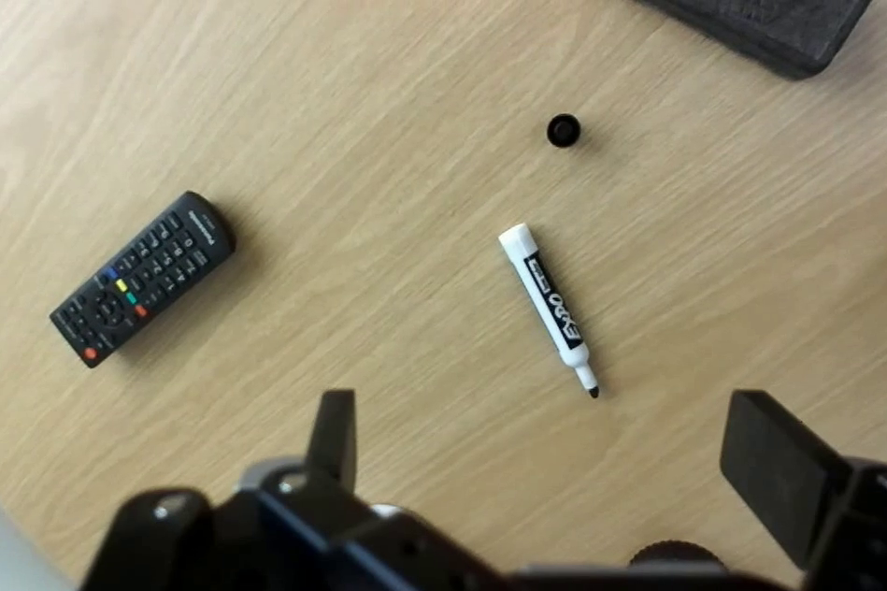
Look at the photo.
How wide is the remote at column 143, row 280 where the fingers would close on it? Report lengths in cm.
5.0
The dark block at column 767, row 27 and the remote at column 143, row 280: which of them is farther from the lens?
remote
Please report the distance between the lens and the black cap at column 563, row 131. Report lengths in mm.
377
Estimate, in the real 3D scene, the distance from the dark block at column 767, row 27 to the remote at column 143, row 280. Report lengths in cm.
40.0
